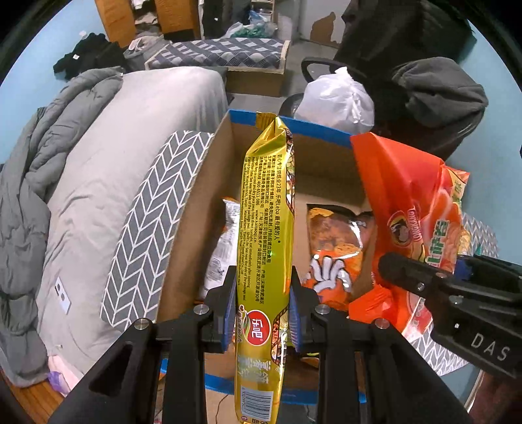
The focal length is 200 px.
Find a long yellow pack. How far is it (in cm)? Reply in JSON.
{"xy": [265, 245], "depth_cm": 9.7}
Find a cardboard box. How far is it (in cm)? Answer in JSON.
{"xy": [327, 175], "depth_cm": 29.4}
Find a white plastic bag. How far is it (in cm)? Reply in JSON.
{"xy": [338, 102], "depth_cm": 46.4}
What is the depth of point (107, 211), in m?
0.556
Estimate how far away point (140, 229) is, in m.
0.277
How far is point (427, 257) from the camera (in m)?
0.103
